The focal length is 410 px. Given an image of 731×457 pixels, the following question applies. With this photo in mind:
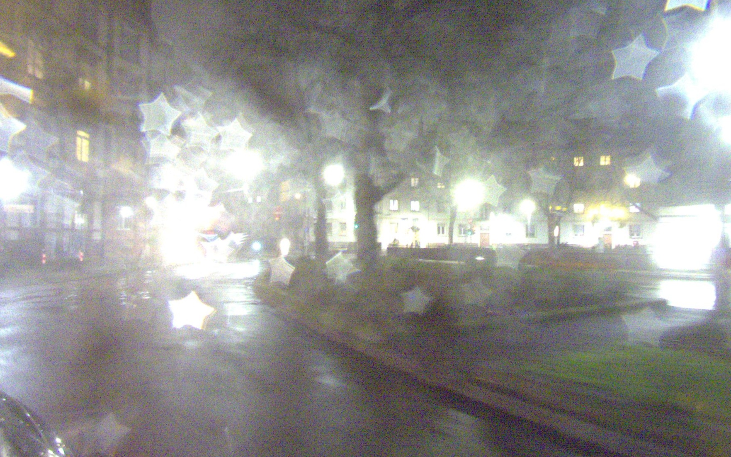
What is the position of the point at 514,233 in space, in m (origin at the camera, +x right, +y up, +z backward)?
(19.86, -0.62, -55.18)

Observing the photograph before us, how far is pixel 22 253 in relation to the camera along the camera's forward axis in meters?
19.8

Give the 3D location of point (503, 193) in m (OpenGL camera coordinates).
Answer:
(18.42, 4.50, -55.24)

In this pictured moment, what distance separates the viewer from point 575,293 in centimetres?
773

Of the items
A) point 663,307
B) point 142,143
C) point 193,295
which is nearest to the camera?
point 663,307

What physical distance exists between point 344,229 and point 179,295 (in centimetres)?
4278

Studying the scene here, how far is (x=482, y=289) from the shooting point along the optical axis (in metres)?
7.53

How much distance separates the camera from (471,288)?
23.7 feet

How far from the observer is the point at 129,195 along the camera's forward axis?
2695cm

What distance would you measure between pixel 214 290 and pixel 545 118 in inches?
387

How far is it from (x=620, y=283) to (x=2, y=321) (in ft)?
38.0

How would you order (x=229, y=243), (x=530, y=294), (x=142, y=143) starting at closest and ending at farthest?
(x=530, y=294) → (x=142, y=143) → (x=229, y=243)

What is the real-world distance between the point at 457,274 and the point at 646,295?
362 cm

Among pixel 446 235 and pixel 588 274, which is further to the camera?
pixel 446 235

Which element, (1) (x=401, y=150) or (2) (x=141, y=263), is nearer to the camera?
(1) (x=401, y=150)

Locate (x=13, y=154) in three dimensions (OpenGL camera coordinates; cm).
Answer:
(-1649, 339, -1937)

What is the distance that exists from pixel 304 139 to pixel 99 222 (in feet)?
52.7

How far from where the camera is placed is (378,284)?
9144 millimetres

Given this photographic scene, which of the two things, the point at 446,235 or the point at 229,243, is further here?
the point at 229,243

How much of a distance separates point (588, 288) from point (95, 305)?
403 inches

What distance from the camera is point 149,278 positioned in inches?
605

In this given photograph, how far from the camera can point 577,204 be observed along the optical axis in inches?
2141

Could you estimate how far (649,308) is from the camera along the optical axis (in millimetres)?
7937
